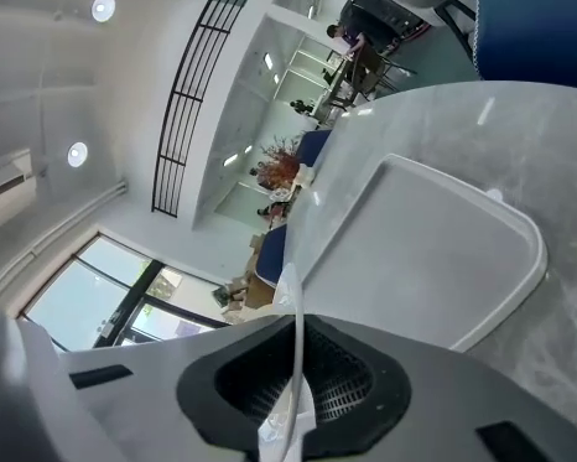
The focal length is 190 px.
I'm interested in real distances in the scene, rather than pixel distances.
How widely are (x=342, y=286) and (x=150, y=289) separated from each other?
436.9cm

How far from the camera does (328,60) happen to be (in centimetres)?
396.2

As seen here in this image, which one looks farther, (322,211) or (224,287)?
(224,287)

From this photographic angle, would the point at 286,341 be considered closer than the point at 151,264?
Yes

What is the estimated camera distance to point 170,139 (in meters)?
3.566

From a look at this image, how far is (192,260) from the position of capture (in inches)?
161.33

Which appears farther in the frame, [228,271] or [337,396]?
[228,271]

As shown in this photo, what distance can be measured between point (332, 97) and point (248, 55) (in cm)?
222.4

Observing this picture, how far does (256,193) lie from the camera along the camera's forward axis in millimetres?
6663

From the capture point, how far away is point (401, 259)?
0.620ft

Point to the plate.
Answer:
(295, 307)

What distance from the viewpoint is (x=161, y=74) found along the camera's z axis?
8.846 ft

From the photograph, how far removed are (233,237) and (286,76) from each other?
4936 millimetres

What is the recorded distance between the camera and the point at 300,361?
0.092 meters

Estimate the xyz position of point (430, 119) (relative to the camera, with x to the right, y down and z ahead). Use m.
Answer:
(0.215, -0.170, 0.213)

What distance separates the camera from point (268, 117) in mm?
5197

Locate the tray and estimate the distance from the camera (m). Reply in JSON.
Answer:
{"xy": [427, 244], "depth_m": 0.161}

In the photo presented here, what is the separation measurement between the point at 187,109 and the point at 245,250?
364.9 cm

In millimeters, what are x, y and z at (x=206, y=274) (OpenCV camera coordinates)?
(-1883, 993, 4061)
